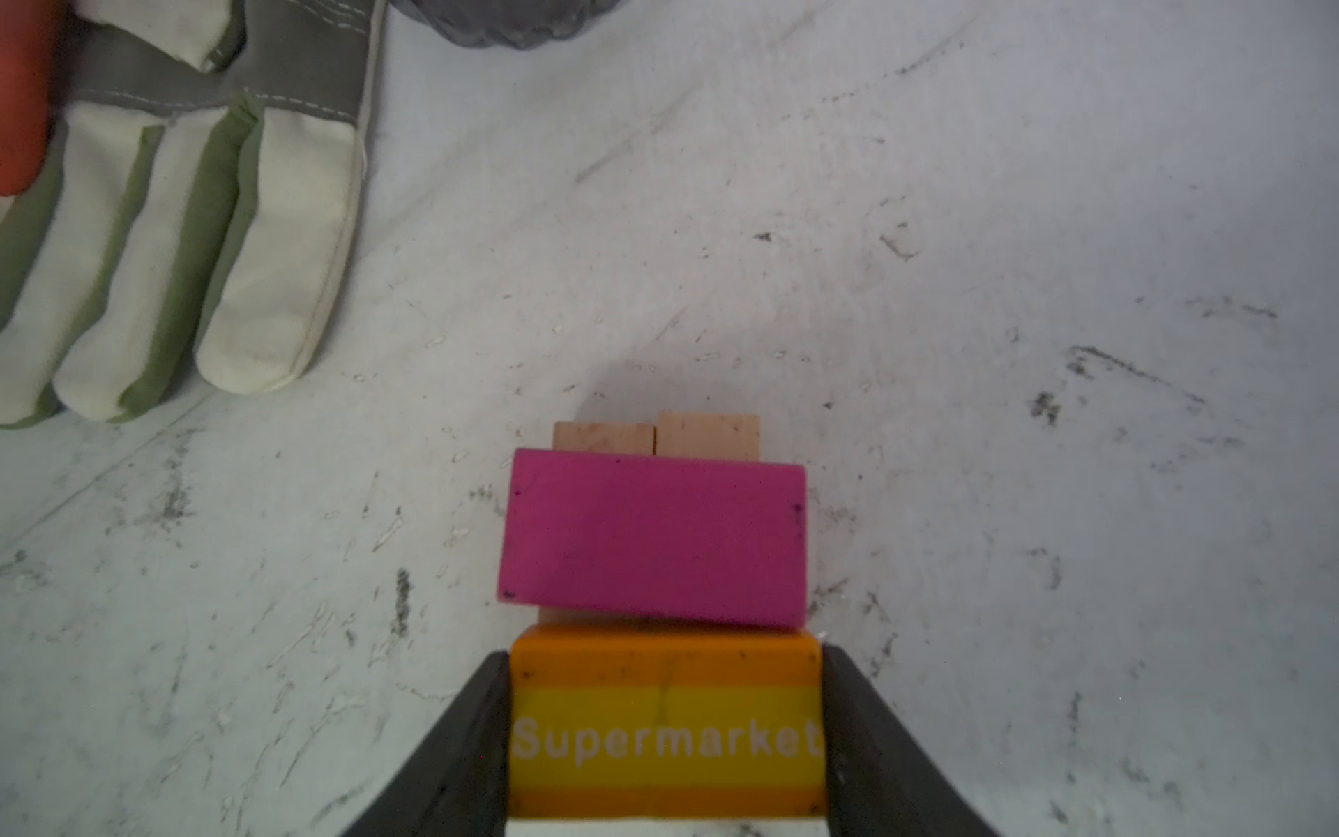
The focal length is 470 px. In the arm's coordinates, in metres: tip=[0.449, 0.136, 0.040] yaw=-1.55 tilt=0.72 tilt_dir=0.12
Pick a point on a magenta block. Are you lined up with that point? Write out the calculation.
Magenta block: at (651, 537)
Going straight down, the gripper lands at: (655, 673)
Error right in the picture ≈ 0.000 m
Error up in the picture ≈ 0.024 m
Picture right, in the arm's axes = (cos(yaw), sin(yaw)) = (cos(-1.55), sin(-1.55)) = (0.021, -1.000)
Picture up, in the arm's axes = (-sin(yaw), cos(yaw)) = (1.000, 0.021)
Move = error right × picture right + error up × picture up = 0.000 × (0.021, -1.000) + 0.024 × (1.000, 0.021) = (0.024, 0.001) m
New position = tip + move = (0.449, 0.136) + (0.024, 0.001) = (0.473, 0.137) m
Length of the move = √(0.024² + 0.001²) = 0.024 m
Lined up (within 0.02 m)? 0.024 ≥ 0.02, so no
